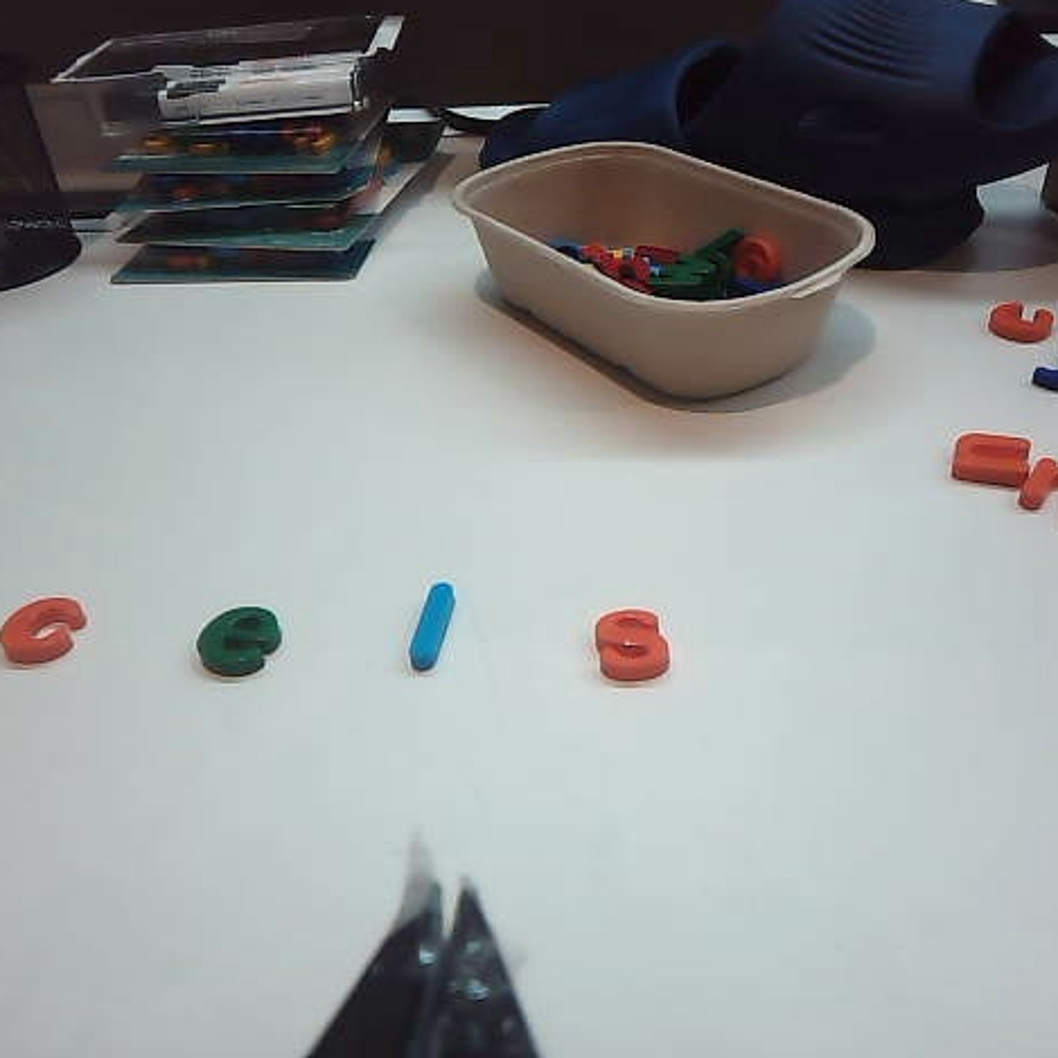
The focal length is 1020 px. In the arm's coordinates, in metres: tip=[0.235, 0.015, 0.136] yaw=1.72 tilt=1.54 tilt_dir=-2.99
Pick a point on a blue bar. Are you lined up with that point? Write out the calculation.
Blue bar: at (431, 626)
Going straight down, the gripper lands: below the picture
Gap right in the picture ≈ -0.034 m
Gap up in the picture ≈ 0.171 m
Picture right, in the arm's axes = (cos(yaw), sin(yaw)) = (cos(1.72), sin(1.72)) = (-0.149, 0.989)
Picture up, in the arm's axes = (-sin(yaw), cos(yaw)) = (-0.989, -0.149)
Move = gap right * picture right + gap up * picture up = -0.034 * (-0.149, 0.989) + 0.171 * (-0.989, -0.149) = (-0.164, -0.059) m
Goal = tip + move = (0.235, 0.015) + (-0.164, -0.059) = (0.071, -0.044) m
Length of the move = sqrt((-0.164)^2 + (-0.059)^2) = 0.174 m
Lined up (within 0.02 m)? 0.174 >= 0.02, so no
